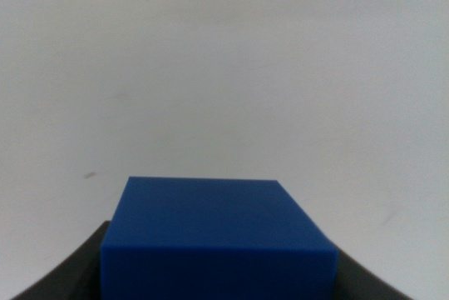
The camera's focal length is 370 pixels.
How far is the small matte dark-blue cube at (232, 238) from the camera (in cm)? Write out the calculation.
Physical size ≈ 5.8 cm
Edge pixels: (104, 238), (326, 238)
Apparent size = 326 - 104 = 222 px
Distance = focal length · physical size / apparent size = 370 · 5.8 / 222 = 9.7 cm
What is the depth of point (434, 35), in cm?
25.7
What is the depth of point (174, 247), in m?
0.09
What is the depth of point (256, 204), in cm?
11.8
